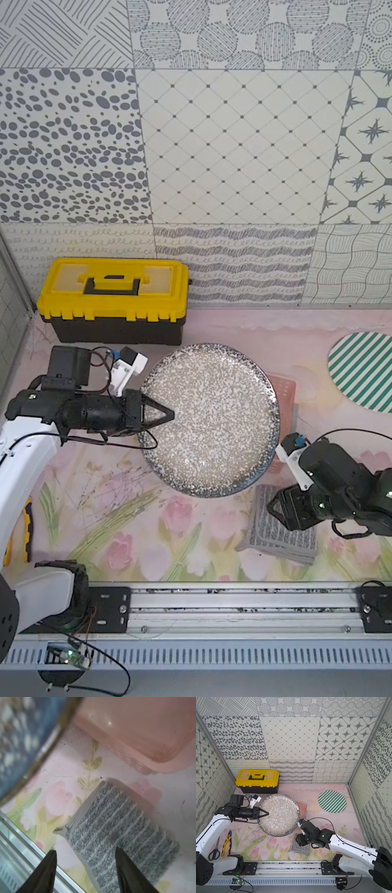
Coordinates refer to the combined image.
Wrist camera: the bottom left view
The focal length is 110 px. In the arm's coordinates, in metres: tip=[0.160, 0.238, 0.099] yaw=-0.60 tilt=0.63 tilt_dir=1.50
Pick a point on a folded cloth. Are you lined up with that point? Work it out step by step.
Folded cloth: at (124, 824)
Where the gripper would land if lowered vertically: (99, 837)
Gap right in the image: about 0.032 m
Gap up in the image: about 0.017 m
Image right, in the arm's axes = (cos(yaw), sin(yaw)) = (cos(-0.60), sin(-0.60)) = (0.825, -0.565)
Image up, in the arm's axes = (-sin(yaw), cos(yaw)) = (0.565, 0.825)
Move = gap right * image right + gap up * image up = 0.032 * (0.825, -0.565) + 0.017 * (0.565, 0.825) = (0.036, -0.004) m
Target = tip + move = (0.160, 0.238) + (0.036, -0.004) = (0.196, 0.234) m
Distance to move = sqrt(0.036^2 + (-0.004)^2) = 0.036 m
Lined up (within 0.02 m)? 0.036 >= 0.02, so no
